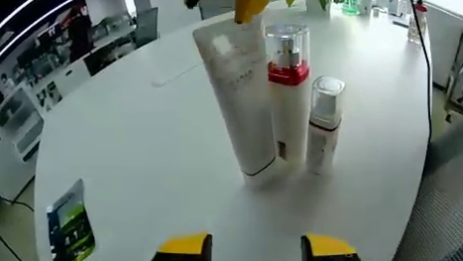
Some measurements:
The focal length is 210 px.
So how far away from us is the small bottle seen at (328, 87) in this picture? (Unit: centimeters) A rough figure will do. Digits only.
=> 17
Not the length, the width: how wide is the small bottle seen at (328, 87)? (Unit: centimeters) A rough figure will do. Digits only.
=> 3
